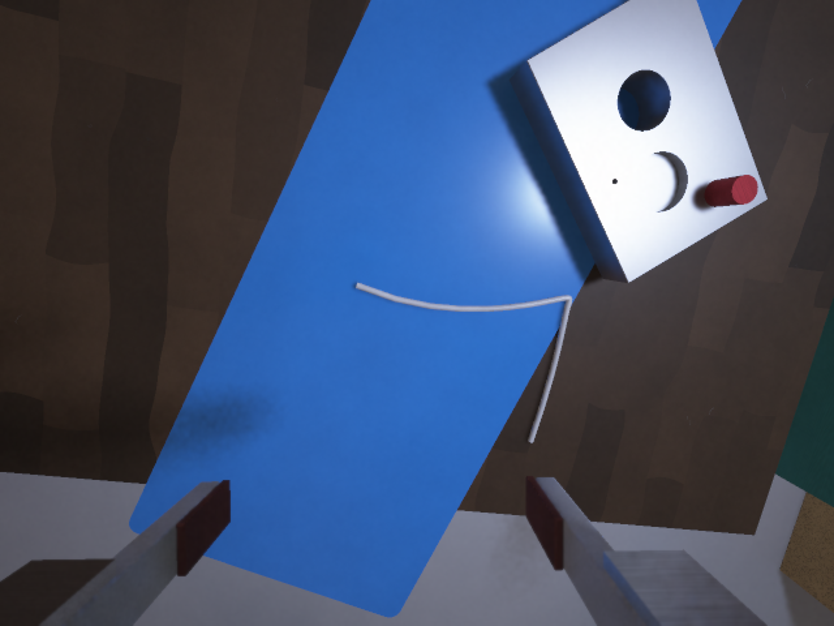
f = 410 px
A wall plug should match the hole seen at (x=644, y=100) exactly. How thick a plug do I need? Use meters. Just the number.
0.039
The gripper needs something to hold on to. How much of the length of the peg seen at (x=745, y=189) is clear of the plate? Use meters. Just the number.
0.023
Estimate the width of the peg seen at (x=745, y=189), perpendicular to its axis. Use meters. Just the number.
0.019
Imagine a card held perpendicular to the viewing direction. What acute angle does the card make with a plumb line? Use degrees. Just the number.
78
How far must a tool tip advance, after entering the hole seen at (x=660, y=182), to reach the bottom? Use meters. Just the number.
0.009
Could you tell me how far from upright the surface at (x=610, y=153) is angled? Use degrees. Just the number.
90
